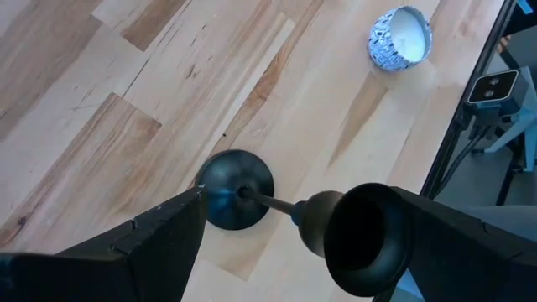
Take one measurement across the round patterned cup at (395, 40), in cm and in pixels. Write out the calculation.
Physical span ~ 7.0 cm
Edge pixels: (369, 54), (428, 24)
Apparent span = sqrt((428 - 369)**2 + (54 - 24)**2) = 66 px
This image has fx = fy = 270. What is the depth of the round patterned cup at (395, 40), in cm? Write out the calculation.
Distance = focal length * physical span / apparent span = 270 * 7.0 / 66 = 28.6 cm
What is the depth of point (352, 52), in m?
0.293
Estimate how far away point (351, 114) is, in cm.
29.1
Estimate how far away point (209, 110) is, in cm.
23.7
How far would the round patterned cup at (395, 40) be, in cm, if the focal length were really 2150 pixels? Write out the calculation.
Distance = focal length * physical span / apparent span = 2150 * 7.0 / 66 = 228.0 cm
